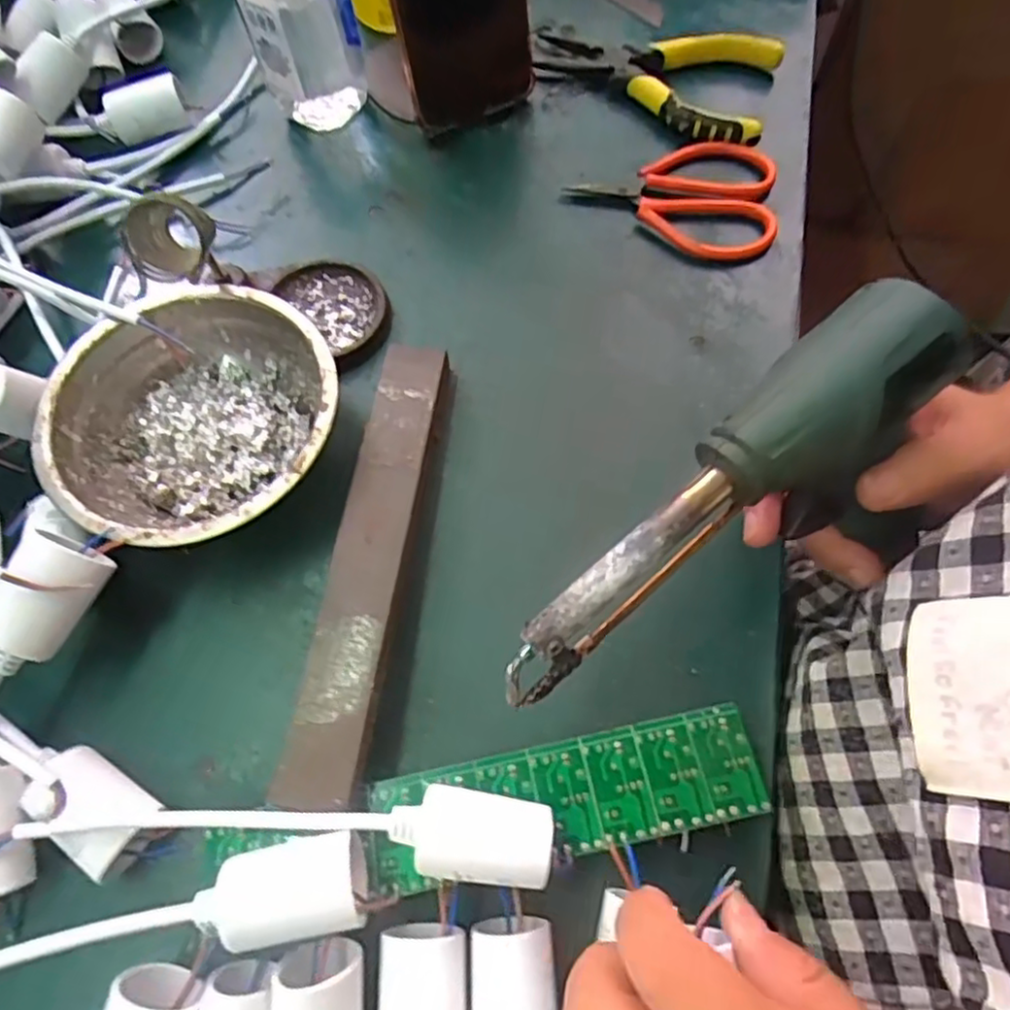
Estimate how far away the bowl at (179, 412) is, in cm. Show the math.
Opposite edges: (34, 418), (336, 416)
True size across the line of sight ≈ 13.9 cm
Size in pixels = √((336 - 34)² + (418 - 416)²) = 302 px
Focal length ≈ 670 px
Distance = focal length · true size / size in pixels = 670 · 13.9 / 302 = 30.8 cm
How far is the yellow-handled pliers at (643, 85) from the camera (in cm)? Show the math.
Opposite edges: (534, 52), (779, 66)
True size across the line of sight ≈ 14.9 cm
Size in pixels = √((779 - 534)² + (66 - 52)²) = 245 px
Distance = focal length · true size / size in pixels = 670 · 14.9 / 245 = 40.7 cm
